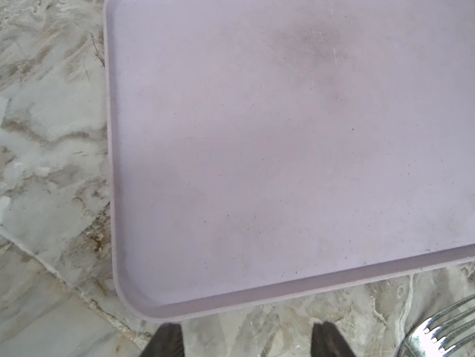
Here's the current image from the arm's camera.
From the jaws, how far left or right is the lilac plastic tray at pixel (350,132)? I need it in cm. Answer in a sentence.
The off-center distance of the lilac plastic tray from the gripper centerline is 7.9 cm right.
The lilac plastic tray — depth? I need it in cm. Tell me briefly.
The lilac plastic tray sits 25.9 cm from the camera.
